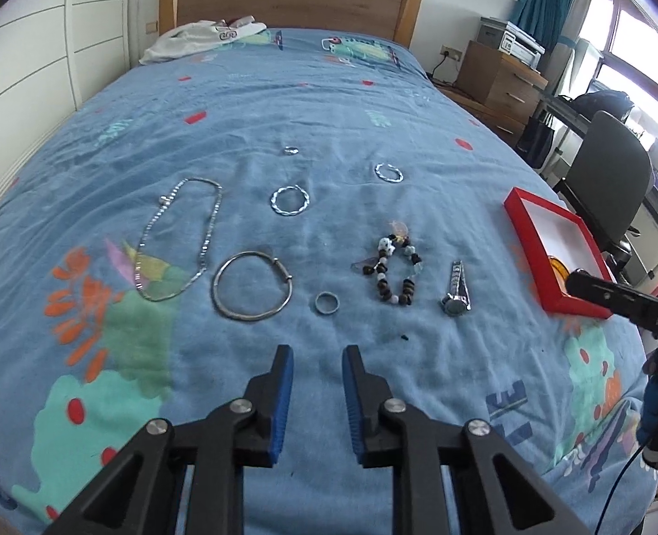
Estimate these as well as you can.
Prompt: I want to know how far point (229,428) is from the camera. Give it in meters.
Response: 0.065 m from the camera.

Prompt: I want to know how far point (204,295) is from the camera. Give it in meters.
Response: 0.218 m from the camera.

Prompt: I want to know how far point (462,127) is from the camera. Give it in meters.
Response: 0.627 m from the camera.

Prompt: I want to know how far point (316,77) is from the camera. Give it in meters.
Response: 0.660 m from the camera.

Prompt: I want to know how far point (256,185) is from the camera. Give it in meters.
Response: 0.300 m from the camera.

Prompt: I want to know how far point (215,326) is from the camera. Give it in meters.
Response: 0.204 m from the camera.

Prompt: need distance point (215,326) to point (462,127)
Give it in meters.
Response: About 0.753 m apart.

